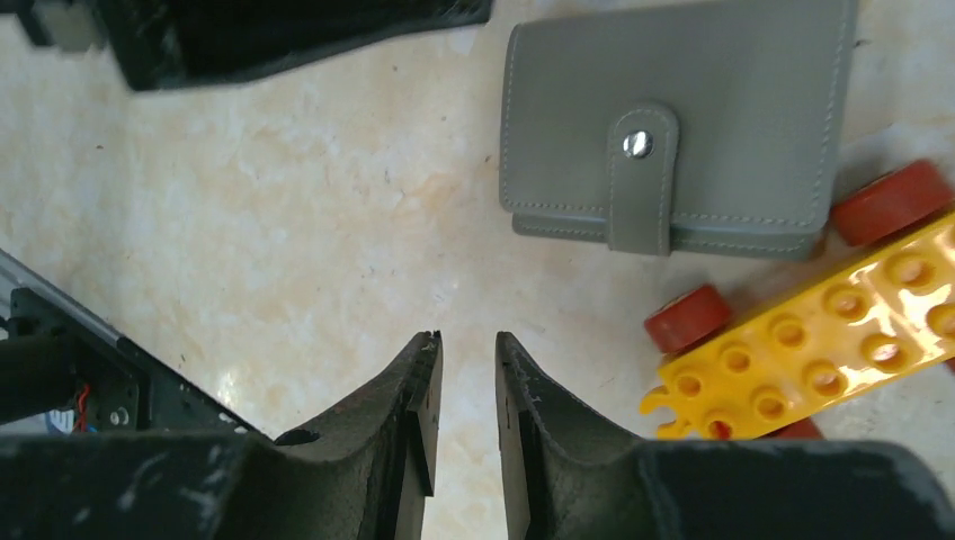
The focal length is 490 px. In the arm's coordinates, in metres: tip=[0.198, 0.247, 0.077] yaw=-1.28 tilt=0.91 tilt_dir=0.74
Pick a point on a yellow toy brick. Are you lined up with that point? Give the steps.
Yellow toy brick: pixel (860, 331)
Where the gripper would land if it went straight down: (540, 311)
Gap right in the image ≈ 0.103 m
Gap up in the image ≈ 0.007 m (as if seen from straight overhead; perspective puts the point's pixel below the landing spot)
Image right, in the arm's axes = (cos(yaw), sin(yaw)) = (cos(-1.28), sin(-1.28)) = (0.287, -0.958)
Image up, in the arm's axes = (-sin(yaw), cos(yaw)) = (0.958, 0.287)
Move = gap right * image right + gap up * image up = 0.103 * (0.287, -0.958) + 0.007 * (0.958, 0.287) = (0.036, -0.097) m
Goal = tip + move = (0.198, 0.247) + (0.036, -0.097) = (0.234, 0.150) m
Distance to move = sqrt(0.036^2 + (-0.097)^2) = 0.103 m
Lined up (within 0.02 m)? 0.103 >= 0.02, so no
